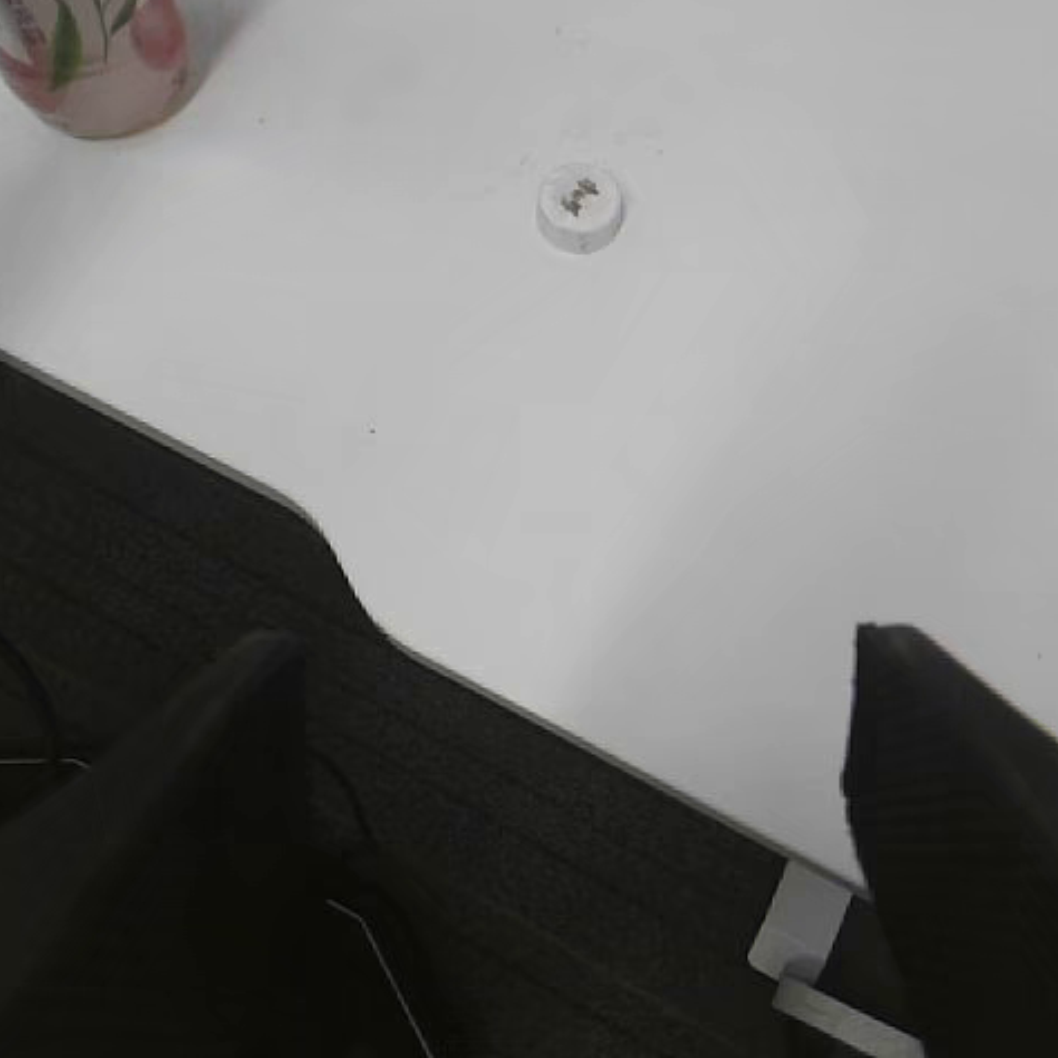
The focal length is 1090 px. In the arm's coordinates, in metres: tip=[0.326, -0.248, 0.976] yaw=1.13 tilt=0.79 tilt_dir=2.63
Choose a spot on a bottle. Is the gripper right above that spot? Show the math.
Bottle: at (92, 54)
Going straight down, the gripper lands at: (504, 881)
Gap right in the picture ≈ -0.144 m
Gap up in the picture ≈ 0.242 m
Picture right, in the arm's axes = (cos(yaw), sin(yaw)) = (cos(1.13), sin(1.13)) = (0.427, 0.904)
Picture up, in the arm's axes = (-sin(yaw), cos(yaw)) = (-0.904, 0.427)
Move = gap right × picture right + gap up × picture up = -0.144 × (0.427, 0.904) + 0.242 × (-0.904, 0.427) = (-0.280, -0.027) m
Goal = tip + move = (0.326, -0.248) + (-0.280, -0.027) = (0.046, -0.275) m
Distance to move = √((-0.280)² + (-0.027)²) = 0.281 m
Lined up (within 0.02 m)? 0.281 ≥ 0.02, so no
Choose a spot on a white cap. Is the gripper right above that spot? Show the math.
White cap: at (579, 204)
Going straight down, the gripper lands at: (504, 881)
Gap right in the picture ≈ 0.016 m
Gap up in the picture ≈ 0.207 m
Picture right, in the arm's axes = (cos(yaw), sin(yaw)) = (cos(1.13), sin(1.13)) = (0.427, 0.904)
Picture up, in the arm's axes = (-sin(yaw), cos(yaw)) = (-0.904, 0.427)
Move = gap right × picture right + gap up × picture up = 0.016 × (0.427, 0.904) + 0.207 × (-0.904, 0.427) = (-0.180, 0.103) m
Goal = tip + move = (0.326, -0.248) + (-0.180, 0.103) = (0.146, -0.145) m
Distance to move = √((-0.180)² + 0.103²) = 0.207 m
Lined up (within 0.02 m)? 0.207 ≥ 0.02, so no
